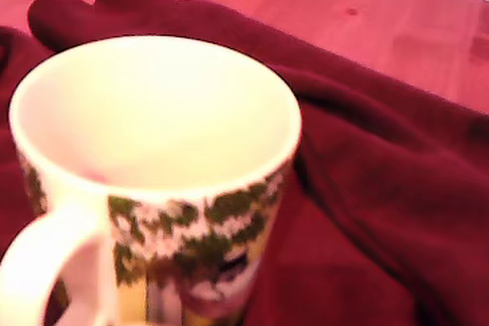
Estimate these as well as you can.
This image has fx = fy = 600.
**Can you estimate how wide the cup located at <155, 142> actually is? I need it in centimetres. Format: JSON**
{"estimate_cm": 6.9}

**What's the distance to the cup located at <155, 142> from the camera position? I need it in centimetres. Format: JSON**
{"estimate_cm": 21.6}

